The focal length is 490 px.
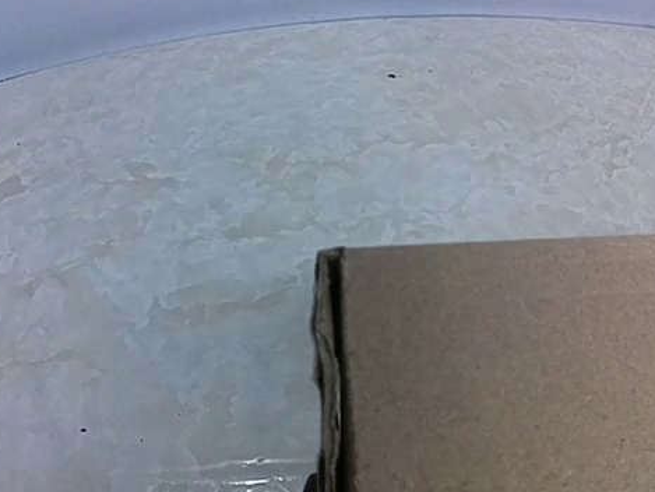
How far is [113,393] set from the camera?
0.220 meters

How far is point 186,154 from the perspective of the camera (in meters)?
0.334

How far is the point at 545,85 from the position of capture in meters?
0.400

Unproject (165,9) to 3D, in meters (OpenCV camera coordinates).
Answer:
(-0.171, -0.249, 0.460)

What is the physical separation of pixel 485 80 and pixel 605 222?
17.5cm

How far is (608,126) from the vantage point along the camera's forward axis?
14.35 inches

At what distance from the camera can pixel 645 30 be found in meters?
0.519

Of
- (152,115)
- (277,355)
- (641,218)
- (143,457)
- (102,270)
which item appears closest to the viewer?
(143,457)

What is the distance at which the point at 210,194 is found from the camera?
0.308 metres

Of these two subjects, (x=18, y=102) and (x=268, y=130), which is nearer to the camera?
(x=268, y=130)

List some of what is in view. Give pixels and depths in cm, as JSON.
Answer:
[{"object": "upright cardboard wall", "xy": [546, 400], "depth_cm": 5.2}]

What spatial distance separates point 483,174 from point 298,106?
0.150m

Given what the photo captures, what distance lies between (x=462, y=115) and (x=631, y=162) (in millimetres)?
143

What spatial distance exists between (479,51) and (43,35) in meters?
0.458

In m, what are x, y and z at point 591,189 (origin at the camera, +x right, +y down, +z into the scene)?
(0.186, -0.040, 0.313)

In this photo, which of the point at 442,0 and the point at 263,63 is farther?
the point at 442,0

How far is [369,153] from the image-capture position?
1.095 ft

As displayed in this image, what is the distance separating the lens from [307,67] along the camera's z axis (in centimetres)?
41.0
